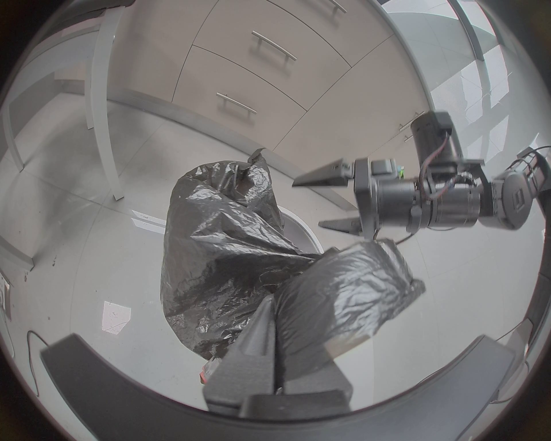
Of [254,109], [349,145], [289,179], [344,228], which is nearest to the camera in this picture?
[344,228]

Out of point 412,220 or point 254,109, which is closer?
point 412,220

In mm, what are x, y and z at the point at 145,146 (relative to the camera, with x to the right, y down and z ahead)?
(-451, -259, 380)

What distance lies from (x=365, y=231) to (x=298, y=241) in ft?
0.471

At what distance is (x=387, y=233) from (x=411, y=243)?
0.160 meters

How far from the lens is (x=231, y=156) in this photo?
615mm

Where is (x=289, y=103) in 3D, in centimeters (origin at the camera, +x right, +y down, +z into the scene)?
(5.0, -41.3, 43.7)

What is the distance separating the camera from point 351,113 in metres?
0.449

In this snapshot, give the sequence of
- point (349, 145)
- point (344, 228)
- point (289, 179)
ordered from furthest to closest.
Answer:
point (289, 179) → point (349, 145) → point (344, 228)

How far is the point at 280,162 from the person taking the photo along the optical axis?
2.378 ft

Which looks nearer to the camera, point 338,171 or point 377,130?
point 338,171

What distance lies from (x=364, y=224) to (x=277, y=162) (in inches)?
25.56

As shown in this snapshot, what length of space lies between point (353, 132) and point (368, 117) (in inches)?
3.59

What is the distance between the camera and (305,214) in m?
0.751

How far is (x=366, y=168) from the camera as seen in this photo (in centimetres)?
13.0

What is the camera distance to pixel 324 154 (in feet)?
2.041

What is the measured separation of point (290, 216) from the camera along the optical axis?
0.274m

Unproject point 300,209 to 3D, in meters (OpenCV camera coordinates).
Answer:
(0.126, -0.061, 0.746)

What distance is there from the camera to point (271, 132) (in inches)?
21.18

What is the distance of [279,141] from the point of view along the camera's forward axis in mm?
574

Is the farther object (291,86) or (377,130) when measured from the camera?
(377,130)

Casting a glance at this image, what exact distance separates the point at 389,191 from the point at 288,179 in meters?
0.707

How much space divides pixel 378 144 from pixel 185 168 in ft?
2.638
